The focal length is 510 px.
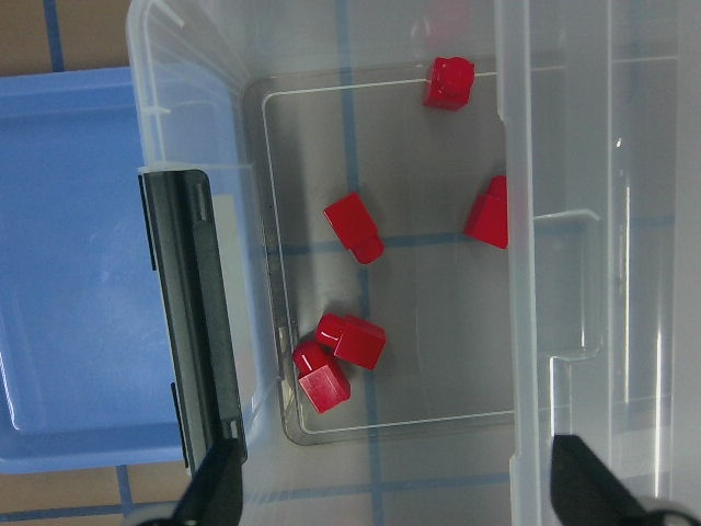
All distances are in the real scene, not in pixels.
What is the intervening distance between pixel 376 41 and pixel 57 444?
1.464 ft

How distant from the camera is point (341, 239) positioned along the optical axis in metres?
0.41

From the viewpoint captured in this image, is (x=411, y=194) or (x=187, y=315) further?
(x=411, y=194)

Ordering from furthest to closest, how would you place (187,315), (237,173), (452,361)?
(452,361), (237,173), (187,315)

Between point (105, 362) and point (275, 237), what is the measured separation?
19.1cm

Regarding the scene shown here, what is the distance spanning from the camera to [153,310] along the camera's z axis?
1.461 ft

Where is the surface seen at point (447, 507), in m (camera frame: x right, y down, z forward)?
(0.088, 0.236, 0.486)

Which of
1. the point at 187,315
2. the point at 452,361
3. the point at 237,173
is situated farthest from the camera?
the point at 452,361

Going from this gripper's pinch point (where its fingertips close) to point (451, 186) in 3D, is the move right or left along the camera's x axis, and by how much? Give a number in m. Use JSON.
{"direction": "right", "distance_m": 0.071}

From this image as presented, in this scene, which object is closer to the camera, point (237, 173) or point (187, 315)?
point (187, 315)

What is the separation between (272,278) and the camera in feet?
1.46

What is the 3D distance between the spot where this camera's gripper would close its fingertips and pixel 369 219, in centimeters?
26.5

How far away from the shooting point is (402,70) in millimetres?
417

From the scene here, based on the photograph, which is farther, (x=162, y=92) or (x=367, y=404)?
(x=367, y=404)

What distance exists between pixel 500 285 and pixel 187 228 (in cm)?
29.8

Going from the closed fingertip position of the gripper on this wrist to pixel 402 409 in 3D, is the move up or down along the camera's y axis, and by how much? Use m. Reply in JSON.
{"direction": "down", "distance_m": 0.077}

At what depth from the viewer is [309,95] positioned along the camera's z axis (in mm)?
419

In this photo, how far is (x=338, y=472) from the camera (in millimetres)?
475

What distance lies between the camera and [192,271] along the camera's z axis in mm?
243

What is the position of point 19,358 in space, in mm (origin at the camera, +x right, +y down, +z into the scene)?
(-300, 86, 450)

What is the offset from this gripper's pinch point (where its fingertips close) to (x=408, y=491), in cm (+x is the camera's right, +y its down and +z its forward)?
(3.8, 16.0, 32.1)

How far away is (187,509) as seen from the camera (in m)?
0.11

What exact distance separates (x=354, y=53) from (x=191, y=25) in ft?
0.52

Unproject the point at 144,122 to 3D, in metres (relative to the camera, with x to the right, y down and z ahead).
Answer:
(-0.100, -0.066, 0.240)

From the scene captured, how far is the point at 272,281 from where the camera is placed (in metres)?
0.44

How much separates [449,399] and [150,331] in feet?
0.91

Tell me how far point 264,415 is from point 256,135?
9.34 inches
